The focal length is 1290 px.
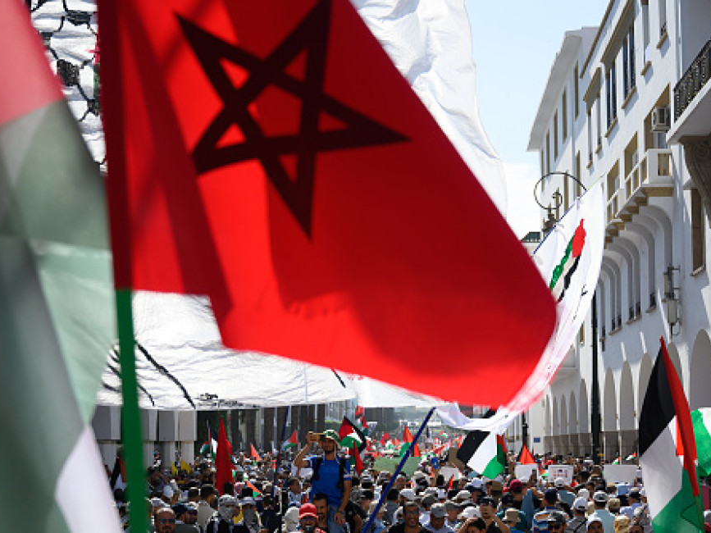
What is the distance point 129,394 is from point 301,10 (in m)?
1.35

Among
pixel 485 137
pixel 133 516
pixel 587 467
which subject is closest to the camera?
pixel 133 516

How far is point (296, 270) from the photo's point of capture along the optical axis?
3.79 metres

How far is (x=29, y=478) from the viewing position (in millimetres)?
2860

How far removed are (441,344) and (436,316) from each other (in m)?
0.08

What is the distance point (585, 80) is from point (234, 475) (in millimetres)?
28142

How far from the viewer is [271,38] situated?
373 cm

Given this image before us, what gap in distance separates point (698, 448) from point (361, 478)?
19.9 ft

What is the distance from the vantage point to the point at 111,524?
2.98 metres

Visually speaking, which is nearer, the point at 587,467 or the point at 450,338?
the point at 450,338

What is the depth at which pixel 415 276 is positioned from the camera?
3.72 m

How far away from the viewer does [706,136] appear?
2690cm

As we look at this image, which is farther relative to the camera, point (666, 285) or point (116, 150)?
point (666, 285)

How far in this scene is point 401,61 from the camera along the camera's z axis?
5450 millimetres

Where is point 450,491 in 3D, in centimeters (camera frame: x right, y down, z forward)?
(127, 301, 1717)

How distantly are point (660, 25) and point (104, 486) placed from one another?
31133 millimetres

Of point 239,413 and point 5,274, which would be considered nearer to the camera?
point 5,274

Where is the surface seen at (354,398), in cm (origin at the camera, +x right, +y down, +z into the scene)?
(-1, 114, 1111)

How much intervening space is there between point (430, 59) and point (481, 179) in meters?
0.65

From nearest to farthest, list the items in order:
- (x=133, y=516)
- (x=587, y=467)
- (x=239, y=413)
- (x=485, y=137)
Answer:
(x=133, y=516)
(x=485, y=137)
(x=587, y=467)
(x=239, y=413)

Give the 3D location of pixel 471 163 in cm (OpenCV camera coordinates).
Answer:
(46, -41, 506)

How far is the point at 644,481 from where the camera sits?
9.85 meters

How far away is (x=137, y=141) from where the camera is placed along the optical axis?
341 cm
